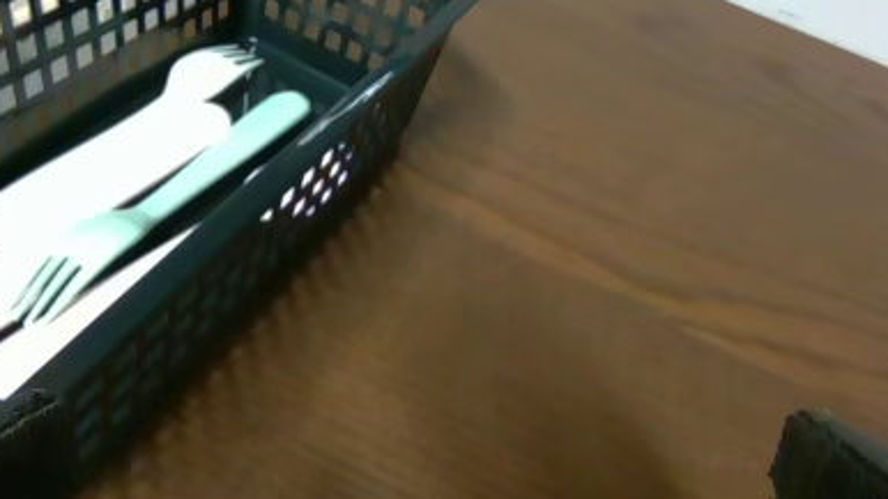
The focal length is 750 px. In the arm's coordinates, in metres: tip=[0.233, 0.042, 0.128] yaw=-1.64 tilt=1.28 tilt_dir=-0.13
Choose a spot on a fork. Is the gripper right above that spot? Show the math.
Fork: at (106, 235)
Going straight down, the gripper lands: below the picture
Offset right in the picture ≈ -0.086 m
Offset up in the picture ≈ 0.127 m
Picture right, in the arm's axes = (cos(yaw), sin(yaw)) = (cos(-1.64), sin(-1.64)) = (-0.069, -0.998)
Picture up, in the arm's axes = (-sin(yaw), cos(yaw)) = (0.998, -0.069)
Move = offset right × picture right + offset up × picture up = -0.086 × (-0.069, -0.998) + 0.127 × (0.998, -0.069) = (0.133, 0.077) m
New position = tip + move = (0.233, 0.042) + (0.133, 0.077) = (0.366, 0.119) m
Distance to move = √(0.133² + 0.077²) = 0.154 m
Lined up (within 0.02 m)? 0.154 ≥ 0.02, so no
